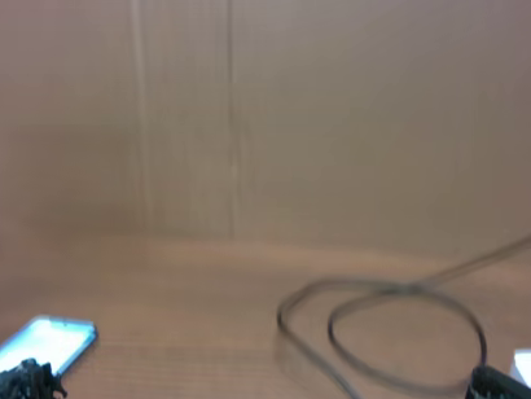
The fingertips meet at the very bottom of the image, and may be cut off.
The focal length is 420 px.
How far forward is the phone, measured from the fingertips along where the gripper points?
25.6 cm
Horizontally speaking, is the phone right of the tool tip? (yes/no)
no
